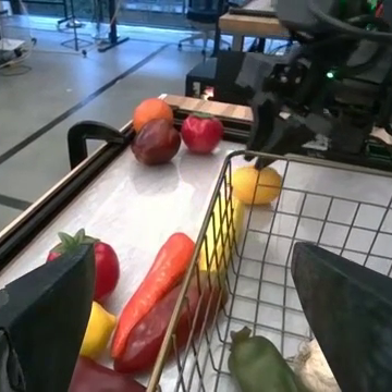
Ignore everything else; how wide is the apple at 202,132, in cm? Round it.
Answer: 7
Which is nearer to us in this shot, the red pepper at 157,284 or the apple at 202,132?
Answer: red pepper
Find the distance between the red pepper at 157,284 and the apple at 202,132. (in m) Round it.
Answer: 0.31
